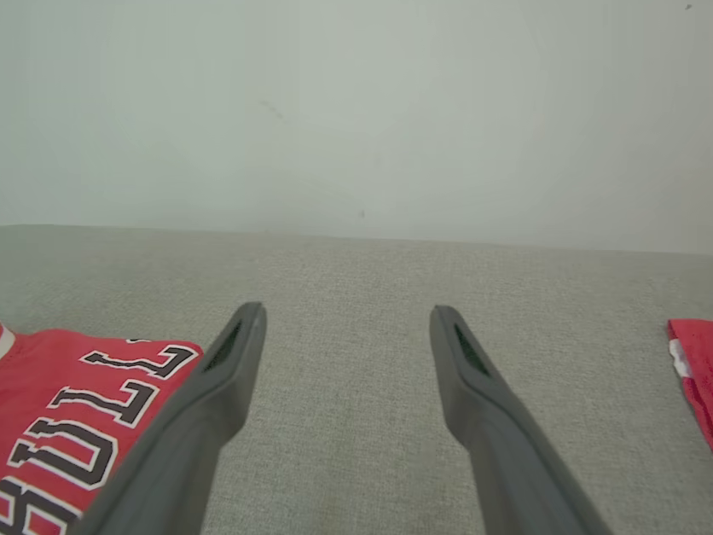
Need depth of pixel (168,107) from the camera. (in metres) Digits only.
0.678

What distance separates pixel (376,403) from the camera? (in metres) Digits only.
0.250

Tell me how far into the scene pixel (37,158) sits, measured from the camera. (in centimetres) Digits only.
78.1

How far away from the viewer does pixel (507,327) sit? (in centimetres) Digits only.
30.4

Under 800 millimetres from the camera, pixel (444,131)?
Yes.

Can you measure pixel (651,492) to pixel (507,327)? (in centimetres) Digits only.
13.0

